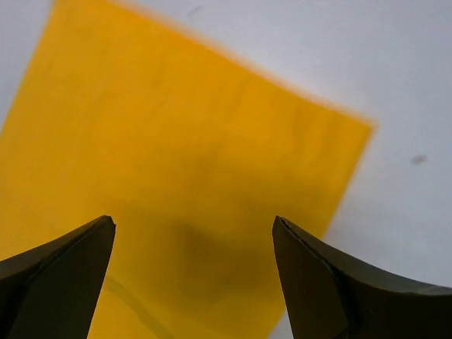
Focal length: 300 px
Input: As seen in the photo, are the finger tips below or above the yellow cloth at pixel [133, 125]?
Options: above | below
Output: below
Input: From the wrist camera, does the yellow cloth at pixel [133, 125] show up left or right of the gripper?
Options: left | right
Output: left
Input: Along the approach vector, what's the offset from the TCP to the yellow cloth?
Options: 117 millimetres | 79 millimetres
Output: 117 millimetres
